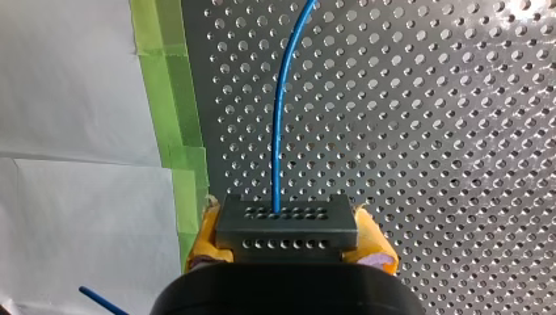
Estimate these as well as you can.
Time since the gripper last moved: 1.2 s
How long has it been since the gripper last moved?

It has been 1.2 seconds since the gripper last moved.

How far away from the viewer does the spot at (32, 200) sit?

The depth is 48.4 cm.

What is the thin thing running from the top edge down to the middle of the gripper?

It looks like a blue cable or tube.

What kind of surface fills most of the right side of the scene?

It is a shiny grey metal sheet full of round holes.

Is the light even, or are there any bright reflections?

Bright glare in the top right corner.

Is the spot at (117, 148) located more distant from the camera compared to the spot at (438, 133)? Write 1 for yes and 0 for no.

1

